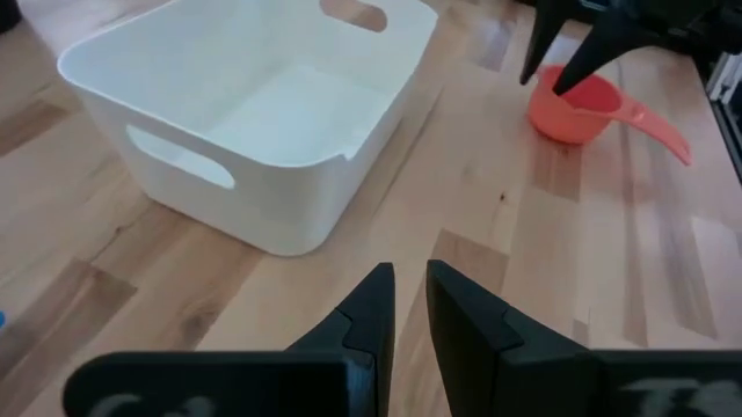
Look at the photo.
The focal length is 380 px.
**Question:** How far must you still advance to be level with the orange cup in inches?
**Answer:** Roughly 9.2 inches ahead of the tips.

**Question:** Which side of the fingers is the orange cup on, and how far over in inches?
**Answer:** Approximately 6.2 inches to the right.

